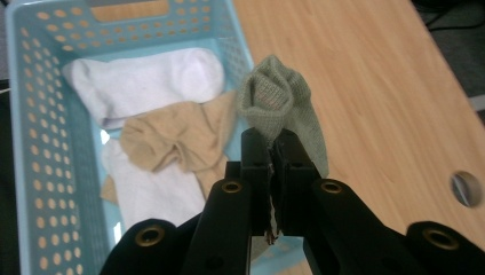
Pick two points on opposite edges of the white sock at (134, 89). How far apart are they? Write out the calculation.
Physical size ~ 16.6 cm
Endpoints: (79, 95), (223, 81)
Size in pixels = sqrt((223 - 79)**2 + (95 - 81)**2) = 145 px
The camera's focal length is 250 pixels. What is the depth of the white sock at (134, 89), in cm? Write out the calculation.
Distance from the camera = focal length * physical size / size in pixels = 250 * 16.6 / 145 = 28.6 cm
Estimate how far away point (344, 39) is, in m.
0.384
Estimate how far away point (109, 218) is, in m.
0.260
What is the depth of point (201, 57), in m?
0.325
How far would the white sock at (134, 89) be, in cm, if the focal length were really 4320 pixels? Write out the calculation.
Distance from the camera = focal length * physical size / size in pixels = 4320 * 16.6 / 145 = 494.6 cm
